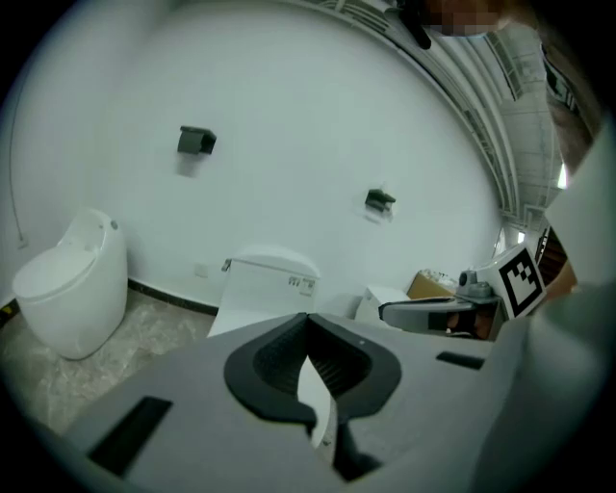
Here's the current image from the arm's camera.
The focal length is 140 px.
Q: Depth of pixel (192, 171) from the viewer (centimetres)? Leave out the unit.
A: 63.3
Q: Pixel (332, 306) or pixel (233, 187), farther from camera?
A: pixel (332, 306)
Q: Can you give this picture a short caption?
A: A gripper's view of a white-walled room with a toilet on the left.
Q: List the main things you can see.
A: White toilet, two dark wall-mounted holders, cardboard box, black-and-white marker, gripper jaws
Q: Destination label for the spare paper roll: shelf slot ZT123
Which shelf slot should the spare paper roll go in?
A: Slot ZT123
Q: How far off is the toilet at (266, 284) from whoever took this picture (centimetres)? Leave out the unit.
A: 55.1
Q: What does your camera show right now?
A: I see my gripper's dark jaws in front of a white wall with two dark holders mounted on it, a white toilet to the left, and a black-and-white square marker to the right.
